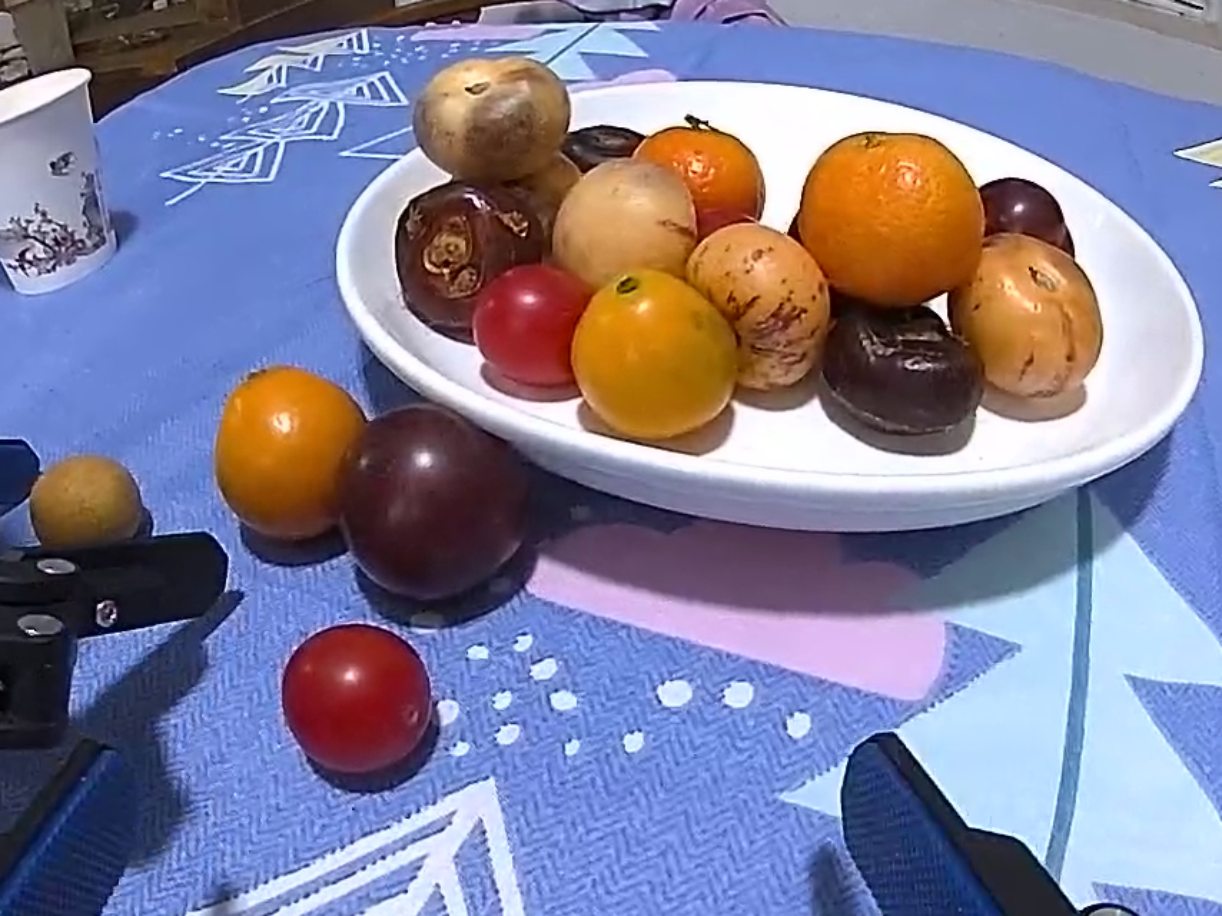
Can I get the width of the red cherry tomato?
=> 0.027 m
